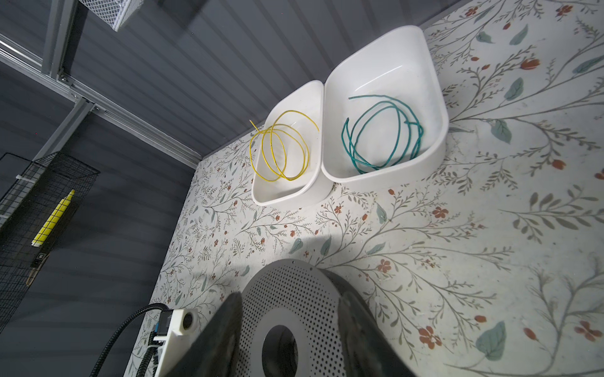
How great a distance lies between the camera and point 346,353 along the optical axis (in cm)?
8.3

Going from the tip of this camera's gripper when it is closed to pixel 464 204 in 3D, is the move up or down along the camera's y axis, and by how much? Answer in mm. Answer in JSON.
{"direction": "up", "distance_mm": 28}

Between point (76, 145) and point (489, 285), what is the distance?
955 mm

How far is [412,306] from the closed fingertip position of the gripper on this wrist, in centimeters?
21.0

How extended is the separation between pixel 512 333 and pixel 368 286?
0.128 meters

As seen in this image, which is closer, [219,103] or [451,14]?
[451,14]

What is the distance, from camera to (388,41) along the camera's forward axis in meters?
0.350

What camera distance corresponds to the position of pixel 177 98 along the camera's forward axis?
65.3 cm

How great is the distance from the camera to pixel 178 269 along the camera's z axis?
0.607 meters

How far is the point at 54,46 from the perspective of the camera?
0.521 meters

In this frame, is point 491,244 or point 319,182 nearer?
point 491,244

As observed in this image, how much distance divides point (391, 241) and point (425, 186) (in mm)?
80

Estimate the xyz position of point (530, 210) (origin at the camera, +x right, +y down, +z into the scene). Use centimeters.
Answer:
(23.4, 2.4, 20.6)

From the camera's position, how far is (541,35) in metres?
0.262

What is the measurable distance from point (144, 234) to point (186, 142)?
349 mm

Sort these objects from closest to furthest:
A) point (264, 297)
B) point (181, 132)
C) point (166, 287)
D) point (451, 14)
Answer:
1. point (264, 297)
2. point (451, 14)
3. point (166, 287)
4. point (181, 132)

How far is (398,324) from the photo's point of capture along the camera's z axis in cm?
23.6

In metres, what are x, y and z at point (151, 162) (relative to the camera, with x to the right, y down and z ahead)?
(-0.515, -0.075, 0.781)

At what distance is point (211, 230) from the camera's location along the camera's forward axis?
22.79 inches

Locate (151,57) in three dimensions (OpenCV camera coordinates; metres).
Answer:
(-0.362, -0.308, 0.548)

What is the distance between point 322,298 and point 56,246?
72.8 cm

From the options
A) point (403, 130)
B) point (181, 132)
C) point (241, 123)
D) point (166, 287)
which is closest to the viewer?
point (403, 130)

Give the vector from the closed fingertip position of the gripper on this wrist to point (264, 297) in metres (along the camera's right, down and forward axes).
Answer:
(-0.035, 0.093, 0.191)

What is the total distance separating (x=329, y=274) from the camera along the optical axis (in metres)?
0.300

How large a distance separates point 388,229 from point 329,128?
0.177 metres

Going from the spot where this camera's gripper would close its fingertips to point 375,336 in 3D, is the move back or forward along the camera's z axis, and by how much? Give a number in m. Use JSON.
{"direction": "back", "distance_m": 0.028}
